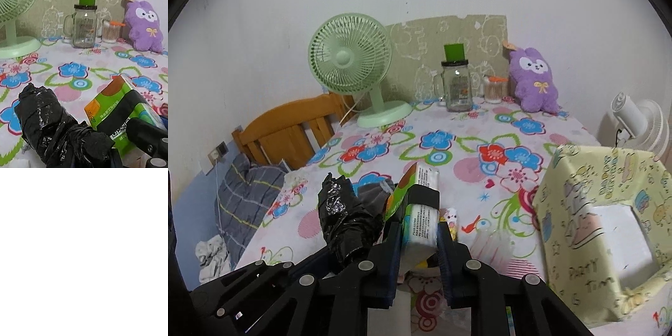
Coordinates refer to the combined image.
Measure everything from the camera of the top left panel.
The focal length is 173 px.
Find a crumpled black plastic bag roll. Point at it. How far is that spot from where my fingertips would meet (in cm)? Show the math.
Where the fingertips would meet: pixel (90, 153), depth ≈ 13.1 cm
Crumpled black plastic bag roll: pixel (58, 128), depth ≈ 13.0 cm
Forward = object depth − fingertip depth = 13.0 − 13.1 = -0.1 cm
Right of the fingertips ≈ -2.4 cm
Down from the fingertips ≈ -1.9 cm
Distance = √(forward² + right² + down²) = √((-0.1)² + (-2.4)² + (-1.9)²) = 3.1 cm
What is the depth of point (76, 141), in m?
0.12
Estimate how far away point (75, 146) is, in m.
0.12
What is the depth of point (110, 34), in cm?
57.2
